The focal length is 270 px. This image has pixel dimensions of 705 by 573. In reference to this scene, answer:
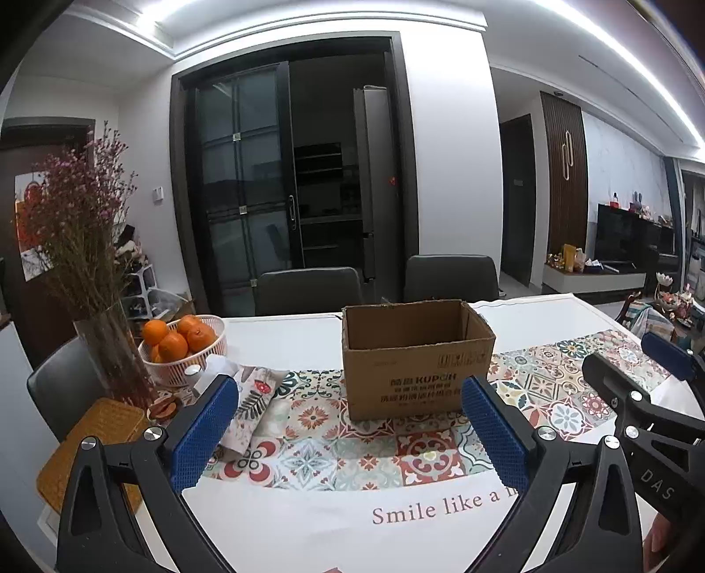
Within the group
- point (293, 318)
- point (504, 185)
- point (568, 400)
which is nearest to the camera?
point (568, 400)

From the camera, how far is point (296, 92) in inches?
89.65

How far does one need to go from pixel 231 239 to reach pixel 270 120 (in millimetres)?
830

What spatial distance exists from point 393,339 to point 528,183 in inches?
123.48

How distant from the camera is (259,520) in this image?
0.252 m

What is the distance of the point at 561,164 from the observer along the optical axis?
6.288ft

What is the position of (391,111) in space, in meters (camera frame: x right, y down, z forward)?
(0.261, -1.183, 1.389)

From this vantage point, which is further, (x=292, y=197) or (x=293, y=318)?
(x=292, y=197)

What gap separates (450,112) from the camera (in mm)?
1248

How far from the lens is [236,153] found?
57.00 inches

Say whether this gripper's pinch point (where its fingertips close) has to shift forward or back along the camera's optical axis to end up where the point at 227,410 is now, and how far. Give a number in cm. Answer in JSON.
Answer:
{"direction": "back", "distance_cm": 2.7}

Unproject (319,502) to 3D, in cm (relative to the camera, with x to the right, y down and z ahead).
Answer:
(-4.0, 26.8, 28.3)

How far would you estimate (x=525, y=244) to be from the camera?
109.66 inches

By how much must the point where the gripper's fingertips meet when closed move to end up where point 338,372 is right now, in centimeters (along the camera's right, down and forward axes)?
(-2.4, 11.8, 42.8)

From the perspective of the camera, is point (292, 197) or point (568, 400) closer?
point (568, 400)

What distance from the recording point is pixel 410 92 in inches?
47.63

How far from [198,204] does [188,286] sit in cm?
57.5

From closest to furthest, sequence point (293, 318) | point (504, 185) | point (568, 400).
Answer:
point (568, 400) < point (293, 318) < point (504, 185)

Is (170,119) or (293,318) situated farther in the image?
(170,119)

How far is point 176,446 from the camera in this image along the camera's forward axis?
66 millimetres

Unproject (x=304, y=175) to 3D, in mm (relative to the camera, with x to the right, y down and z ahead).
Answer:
(-566, -1559, 3110)

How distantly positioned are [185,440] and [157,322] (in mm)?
665

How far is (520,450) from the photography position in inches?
2.54

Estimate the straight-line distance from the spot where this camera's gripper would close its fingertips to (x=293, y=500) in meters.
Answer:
0.292

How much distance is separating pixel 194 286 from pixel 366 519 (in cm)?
185.4

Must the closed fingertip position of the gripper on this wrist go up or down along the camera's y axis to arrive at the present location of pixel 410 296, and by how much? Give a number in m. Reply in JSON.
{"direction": "up", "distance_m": 0.046}

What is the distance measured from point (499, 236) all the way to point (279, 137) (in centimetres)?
153.8
